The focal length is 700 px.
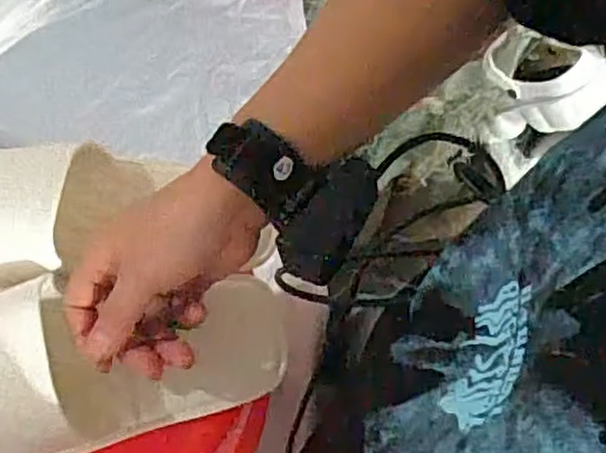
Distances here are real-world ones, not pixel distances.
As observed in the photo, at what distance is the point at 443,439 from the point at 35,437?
0.800 ft

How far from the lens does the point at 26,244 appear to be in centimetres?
42.7

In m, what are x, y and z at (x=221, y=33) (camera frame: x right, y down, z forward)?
(-0.104, -0.246, 0.868)

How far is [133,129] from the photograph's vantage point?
0.806 m

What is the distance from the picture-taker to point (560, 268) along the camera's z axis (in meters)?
0.257

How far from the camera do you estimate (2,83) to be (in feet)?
2.654

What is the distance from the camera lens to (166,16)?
86.8 centimetres

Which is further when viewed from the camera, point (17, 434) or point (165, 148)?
point (165, 148)

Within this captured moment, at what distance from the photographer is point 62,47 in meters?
0.830

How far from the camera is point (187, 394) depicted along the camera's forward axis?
442 millimetres

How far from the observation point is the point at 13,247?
42.7 centimetres

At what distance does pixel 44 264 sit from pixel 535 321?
0.951 feet

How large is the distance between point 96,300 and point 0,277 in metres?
0.075

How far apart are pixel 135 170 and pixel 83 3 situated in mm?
462

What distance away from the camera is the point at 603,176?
0.834 feet

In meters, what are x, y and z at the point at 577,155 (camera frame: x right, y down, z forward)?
(0.103, -0.028, 0.273)

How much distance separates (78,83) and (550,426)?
71.8 centimetres

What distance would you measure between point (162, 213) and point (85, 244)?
0.108 meters

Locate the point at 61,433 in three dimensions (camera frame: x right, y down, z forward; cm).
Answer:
(-14.0, 11.8, 40.8)
